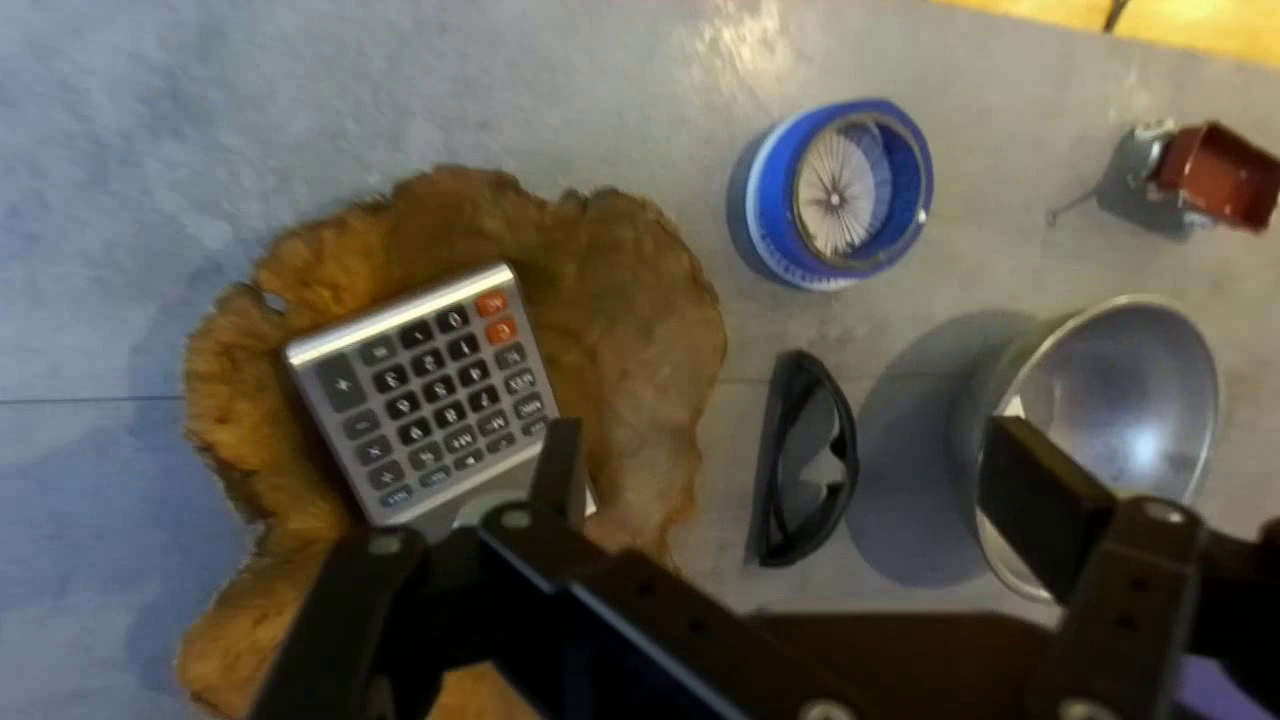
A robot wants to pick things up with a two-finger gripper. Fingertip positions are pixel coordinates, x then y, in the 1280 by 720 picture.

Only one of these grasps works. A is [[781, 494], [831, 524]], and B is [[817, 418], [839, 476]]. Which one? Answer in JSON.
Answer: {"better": "A", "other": "too_narrow"}

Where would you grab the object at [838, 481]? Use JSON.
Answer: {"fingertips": [[779, 461], [870, 455]]}

